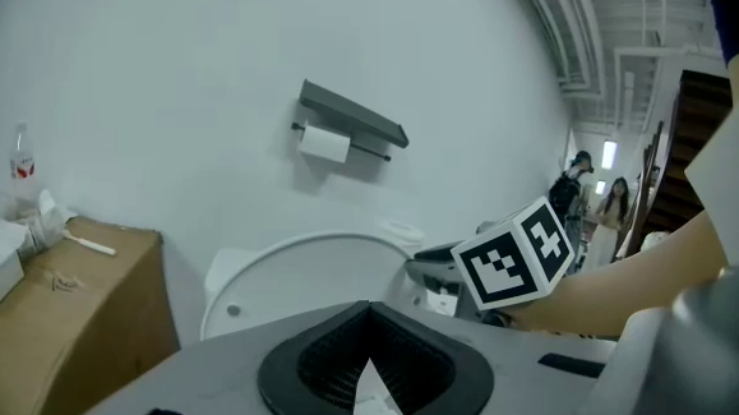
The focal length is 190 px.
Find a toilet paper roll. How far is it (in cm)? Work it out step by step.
Pixel: (329, 144)
Edges: (302, 137), (347, 149)
Size in pixels = √((347 − 302)² + (149 − 137)²) = 47 px
True size ≈ 10.3 cm
Distance = focal length × true size / size in pixels = 190 × 10.3 / 47 = 41.6 cm
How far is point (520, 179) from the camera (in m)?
1.023
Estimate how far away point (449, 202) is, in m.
0.736
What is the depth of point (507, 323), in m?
0.157
